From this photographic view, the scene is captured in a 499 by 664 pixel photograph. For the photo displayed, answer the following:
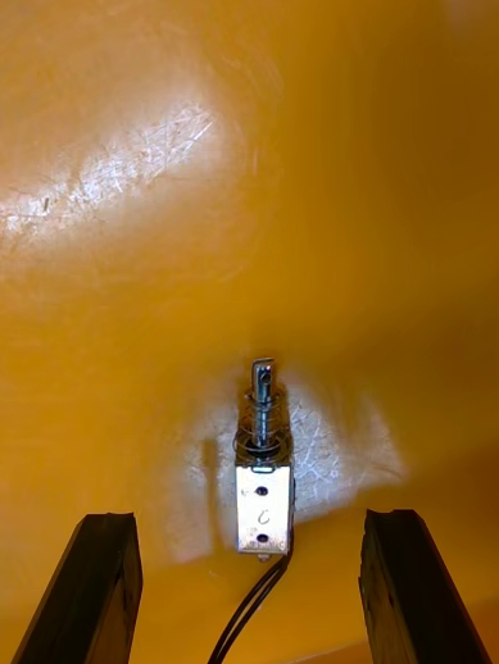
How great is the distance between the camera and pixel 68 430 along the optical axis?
0.136 meters

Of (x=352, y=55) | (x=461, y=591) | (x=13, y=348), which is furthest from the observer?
(x=461, y=591)

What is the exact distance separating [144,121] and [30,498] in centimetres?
10.7

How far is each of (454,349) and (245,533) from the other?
0.069 meters

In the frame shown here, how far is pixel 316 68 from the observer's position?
9.8 cm

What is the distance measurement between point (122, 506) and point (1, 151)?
0.098 meters

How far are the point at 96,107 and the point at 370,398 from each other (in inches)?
3.67

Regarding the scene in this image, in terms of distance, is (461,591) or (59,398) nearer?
(59,398)

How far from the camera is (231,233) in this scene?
11.3 cm

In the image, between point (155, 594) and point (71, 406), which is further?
point (155, 594)

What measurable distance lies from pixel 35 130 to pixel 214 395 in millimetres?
74

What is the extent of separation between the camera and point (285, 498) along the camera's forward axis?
0.404 ft

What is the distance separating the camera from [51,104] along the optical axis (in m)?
0.102

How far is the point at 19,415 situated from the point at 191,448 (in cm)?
4.6

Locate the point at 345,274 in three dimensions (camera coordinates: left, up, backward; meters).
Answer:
(-0.022, 0.013, -0.116)

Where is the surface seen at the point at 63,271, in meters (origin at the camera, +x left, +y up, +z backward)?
(0.044, 0.014, -0.117)

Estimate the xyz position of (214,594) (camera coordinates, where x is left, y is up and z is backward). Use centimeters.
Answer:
(1.0, -7.9, -15.8)

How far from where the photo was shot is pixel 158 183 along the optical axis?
10.9cm

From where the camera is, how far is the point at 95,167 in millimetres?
108

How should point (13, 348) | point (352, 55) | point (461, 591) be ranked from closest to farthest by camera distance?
point (352, 55) < point (13, 348) < point (461, 591)

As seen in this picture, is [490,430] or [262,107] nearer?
[262,107]

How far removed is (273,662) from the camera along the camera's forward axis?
0.170m

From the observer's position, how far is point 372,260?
4.50 inches
